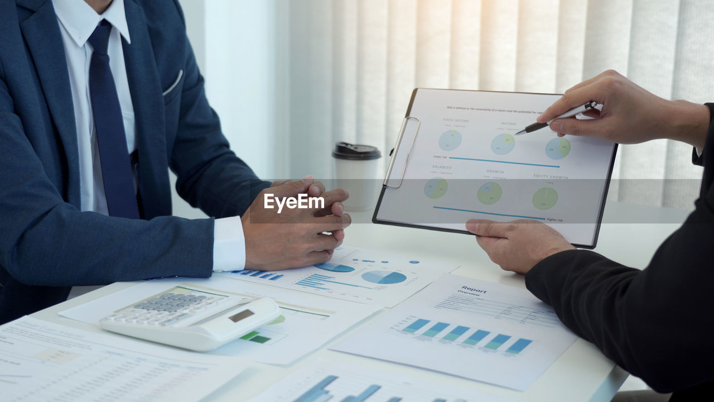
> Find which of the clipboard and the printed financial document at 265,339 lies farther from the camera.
The clipboard.
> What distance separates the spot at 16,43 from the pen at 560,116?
71.3 centimetres.
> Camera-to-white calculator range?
97.6 centimetres.
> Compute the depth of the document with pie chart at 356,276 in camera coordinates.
116.0 centimetres.
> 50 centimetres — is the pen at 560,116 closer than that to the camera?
No.
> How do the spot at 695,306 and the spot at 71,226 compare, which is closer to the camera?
The spot at 695,306.
